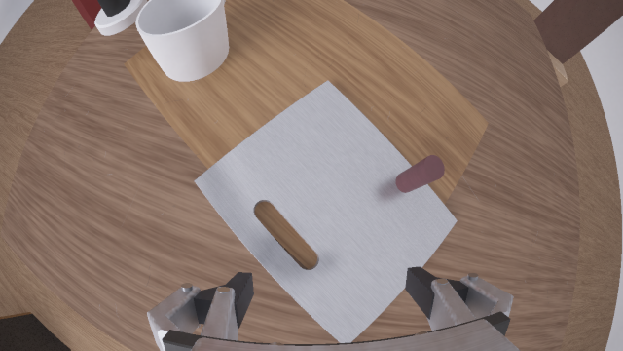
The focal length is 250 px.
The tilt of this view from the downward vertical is 16 deg.
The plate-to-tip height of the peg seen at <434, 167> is 5.2 cm.
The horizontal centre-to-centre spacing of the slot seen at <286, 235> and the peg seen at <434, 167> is 12.1 cm.
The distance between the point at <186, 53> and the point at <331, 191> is 18.7 cm.
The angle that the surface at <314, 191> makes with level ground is 0 deg.
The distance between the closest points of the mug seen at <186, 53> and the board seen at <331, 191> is 9.3 cm.
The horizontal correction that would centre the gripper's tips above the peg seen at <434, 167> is 11.8 cm.
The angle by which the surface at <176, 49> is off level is 89 deg.
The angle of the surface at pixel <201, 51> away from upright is 2 deg.
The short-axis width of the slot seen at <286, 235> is 1.8 cm.
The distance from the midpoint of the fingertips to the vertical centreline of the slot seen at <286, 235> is 3.0 cm.
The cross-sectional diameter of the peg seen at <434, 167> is 2.0 cm.
